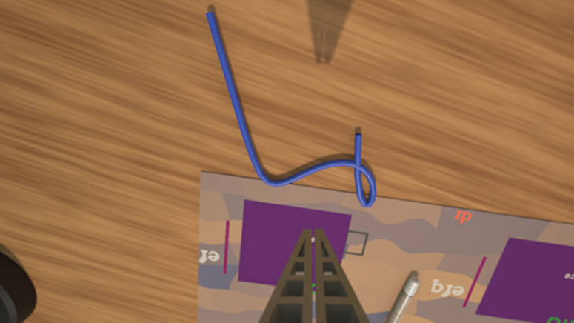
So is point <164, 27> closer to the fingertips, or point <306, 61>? Point <306, 61>.
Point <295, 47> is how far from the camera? About 17.6 cm.
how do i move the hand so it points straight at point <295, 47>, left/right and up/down 1.1 cm to the left, 7.7 cm up.
